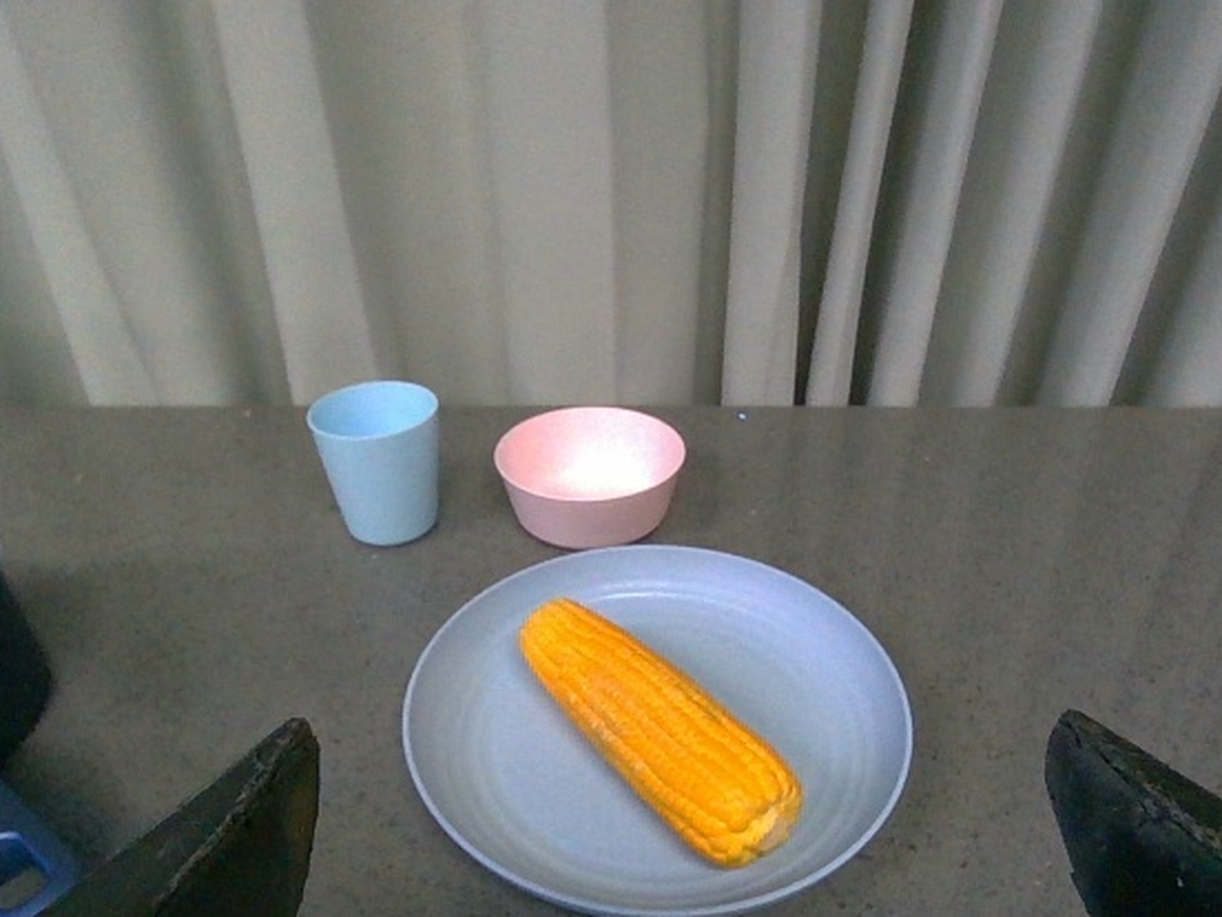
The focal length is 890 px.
| the corn @ (698,765) breadth | 47 mm |
| the plate @ (510,780) camera range | 382 mm |
| Distance (the corn @ (698,765), the plate @ (510,780)) | 90 mm |
